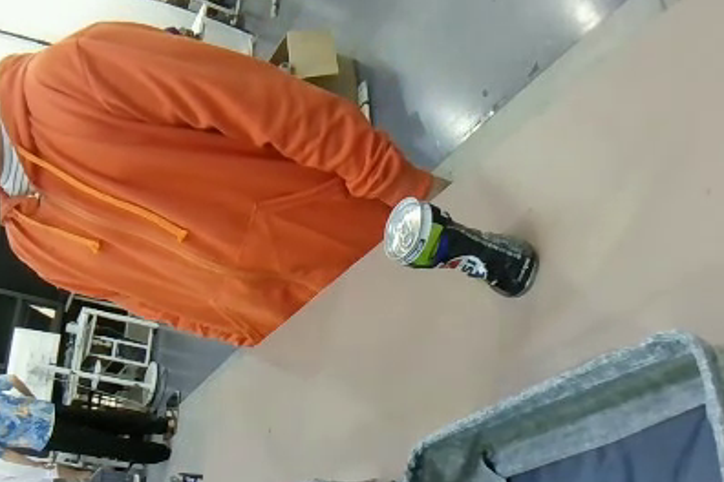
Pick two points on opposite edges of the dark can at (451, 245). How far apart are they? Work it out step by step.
True size ~ 13.8 cm
Endpoints: (388, 224), (534, 273)
Size in the image = sqrt((534 - 388)**2 + (273 - 224)**2) = 154 px
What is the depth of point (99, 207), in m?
0.913
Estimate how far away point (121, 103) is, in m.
0.820
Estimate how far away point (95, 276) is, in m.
1.026
